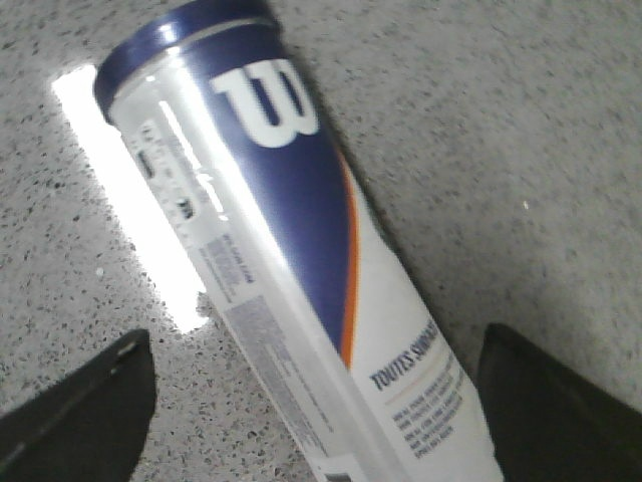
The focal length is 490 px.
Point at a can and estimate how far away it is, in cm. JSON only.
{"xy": [228, 140], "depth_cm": 16.6}
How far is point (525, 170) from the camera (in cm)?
25.2
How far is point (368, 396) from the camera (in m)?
0.17
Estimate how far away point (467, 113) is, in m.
0.25
